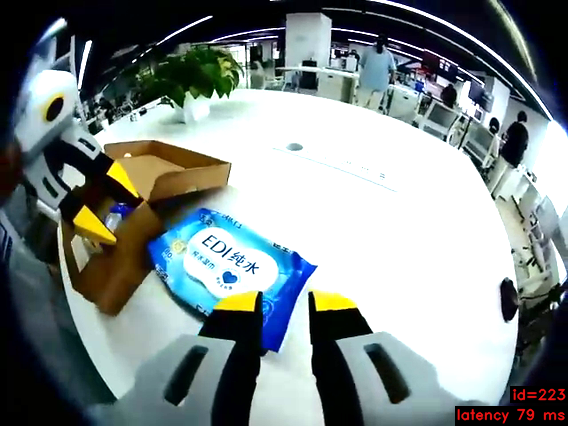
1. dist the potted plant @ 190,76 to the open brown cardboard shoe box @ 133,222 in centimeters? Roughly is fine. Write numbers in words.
fifty-three centimetres
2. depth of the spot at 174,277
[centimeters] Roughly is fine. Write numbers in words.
seventeen centimetres
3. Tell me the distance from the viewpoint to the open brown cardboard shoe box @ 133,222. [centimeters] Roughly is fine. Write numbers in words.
sixteen centimetres
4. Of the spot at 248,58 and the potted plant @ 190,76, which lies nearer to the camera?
the potted plant @ 190,76
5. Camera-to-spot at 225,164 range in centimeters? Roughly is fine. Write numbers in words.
twenty-eight centimetres
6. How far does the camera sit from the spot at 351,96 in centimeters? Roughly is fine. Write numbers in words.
two hundred seventy-six centimetres
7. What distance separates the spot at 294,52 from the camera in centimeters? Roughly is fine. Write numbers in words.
three hundred eighty-two centimetres
